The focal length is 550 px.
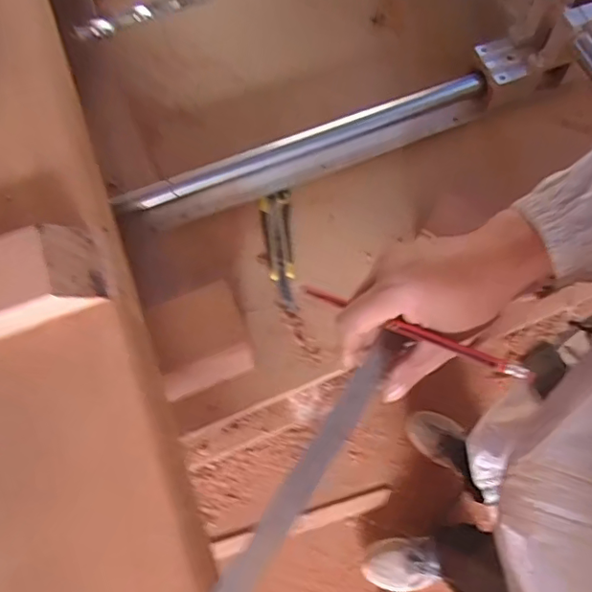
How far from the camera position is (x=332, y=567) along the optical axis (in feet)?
4.37

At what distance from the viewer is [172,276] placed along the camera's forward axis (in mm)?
724

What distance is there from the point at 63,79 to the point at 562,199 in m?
0.53

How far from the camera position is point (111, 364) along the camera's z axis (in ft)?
1.56

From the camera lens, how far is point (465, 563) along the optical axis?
1058 millimetres

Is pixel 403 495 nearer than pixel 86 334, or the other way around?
pixel 86 334

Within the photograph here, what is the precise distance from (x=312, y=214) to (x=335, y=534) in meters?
0.93

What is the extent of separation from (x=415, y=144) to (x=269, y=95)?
25.3 centimetres

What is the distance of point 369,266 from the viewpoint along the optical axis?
0.72 metres

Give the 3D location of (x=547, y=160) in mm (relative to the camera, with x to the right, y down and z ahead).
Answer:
(378, -204, 823)

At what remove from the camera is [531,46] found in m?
0.77

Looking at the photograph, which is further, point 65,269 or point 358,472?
point 358,472

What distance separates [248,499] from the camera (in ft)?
4.55

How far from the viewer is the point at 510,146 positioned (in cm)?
81.4

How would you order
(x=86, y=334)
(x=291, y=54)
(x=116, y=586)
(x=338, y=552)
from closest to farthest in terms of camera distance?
(x=116, y=586), (x=86, y=334), (x=291, y=54), (x=338, y=552)

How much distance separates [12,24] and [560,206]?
1.942 ft

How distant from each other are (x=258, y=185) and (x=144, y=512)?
17.42 inches

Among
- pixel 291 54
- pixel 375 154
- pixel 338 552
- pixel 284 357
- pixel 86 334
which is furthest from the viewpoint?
pixel 338 552

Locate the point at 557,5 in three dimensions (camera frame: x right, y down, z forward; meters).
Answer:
(0.334, -0.372, 0.700)

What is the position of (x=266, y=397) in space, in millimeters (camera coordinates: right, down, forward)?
(-36, 126, 681)

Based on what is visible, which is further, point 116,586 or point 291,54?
point 291,54

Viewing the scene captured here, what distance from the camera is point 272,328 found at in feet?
2.28

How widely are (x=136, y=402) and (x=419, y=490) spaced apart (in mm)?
1086
